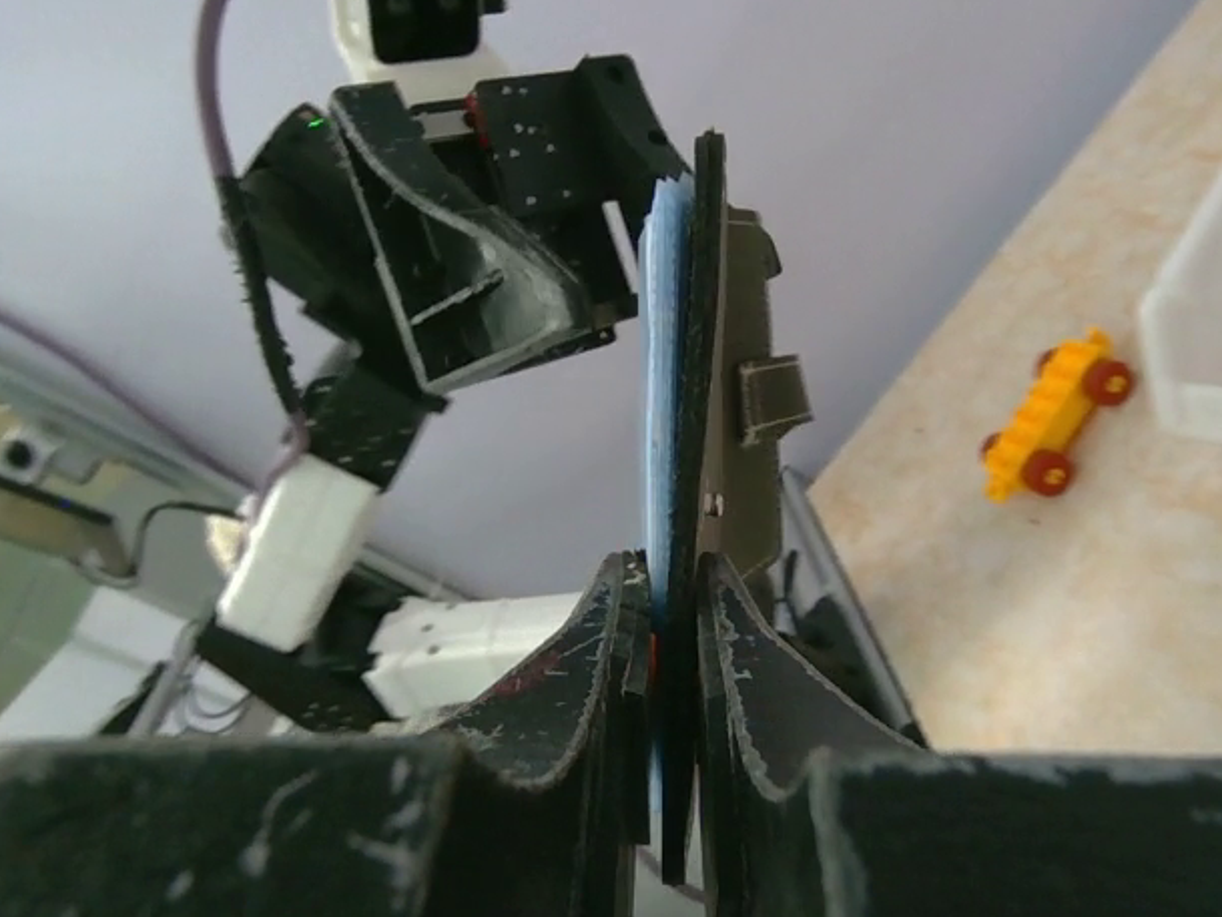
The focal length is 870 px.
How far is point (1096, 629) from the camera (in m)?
0.45
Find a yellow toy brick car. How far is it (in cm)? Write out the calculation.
Location: (1082, 382)
Opposite edges: (1001, 500), (1109, 341)
Size in the image = √((1109 - 1001)² + (500 - 341)²) = 192 px
True size ≈ 11.4 cm
Distance from the camera = focal length · true size / size in the image = 870 · 11.4 / 192 = 51.7 cm
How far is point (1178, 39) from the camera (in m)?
0.65
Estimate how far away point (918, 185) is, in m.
0.75
